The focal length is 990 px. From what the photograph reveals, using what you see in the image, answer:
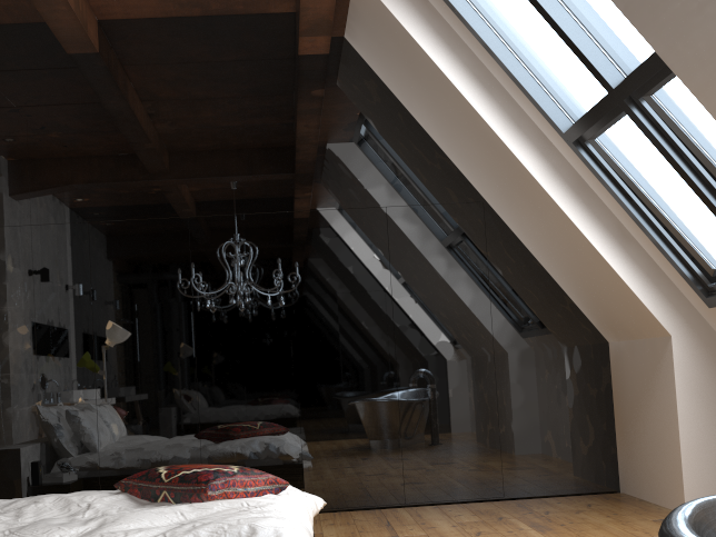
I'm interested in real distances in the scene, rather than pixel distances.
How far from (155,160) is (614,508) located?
12.0 ft

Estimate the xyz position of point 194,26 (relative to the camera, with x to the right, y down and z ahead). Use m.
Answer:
(-1.11, -1.63, 6.71)

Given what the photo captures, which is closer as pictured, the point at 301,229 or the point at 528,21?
the point at 528,21

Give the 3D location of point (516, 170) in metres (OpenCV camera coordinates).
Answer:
(0.92, -0.57, 5.79)

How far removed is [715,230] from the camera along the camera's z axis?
4950mm

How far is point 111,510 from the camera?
13.5ft

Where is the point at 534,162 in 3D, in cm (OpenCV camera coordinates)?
(100, -60, 564)

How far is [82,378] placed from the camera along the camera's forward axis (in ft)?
21.0

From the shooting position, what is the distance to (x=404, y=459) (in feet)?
21.3

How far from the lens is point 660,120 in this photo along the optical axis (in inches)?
178

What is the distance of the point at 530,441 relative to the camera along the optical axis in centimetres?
656

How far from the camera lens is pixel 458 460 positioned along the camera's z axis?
21.4ft

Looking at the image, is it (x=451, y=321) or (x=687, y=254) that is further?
(x=451, y=321)

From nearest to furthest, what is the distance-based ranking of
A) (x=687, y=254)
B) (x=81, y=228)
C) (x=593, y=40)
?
(x=593, y=40) → (x=687, y=254) → (x=81, y=228)

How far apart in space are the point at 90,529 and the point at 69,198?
344cm

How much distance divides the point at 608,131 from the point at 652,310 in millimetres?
1117

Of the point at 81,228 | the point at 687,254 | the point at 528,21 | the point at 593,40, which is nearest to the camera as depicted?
the point at 593,40

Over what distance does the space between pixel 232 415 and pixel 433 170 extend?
6.95 ft

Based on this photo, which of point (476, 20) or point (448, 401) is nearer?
point (476, 20)

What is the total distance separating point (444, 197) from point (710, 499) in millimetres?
4786

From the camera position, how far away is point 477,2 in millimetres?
5335

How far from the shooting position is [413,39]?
5689 mm

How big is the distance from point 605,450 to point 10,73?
4.70 meters
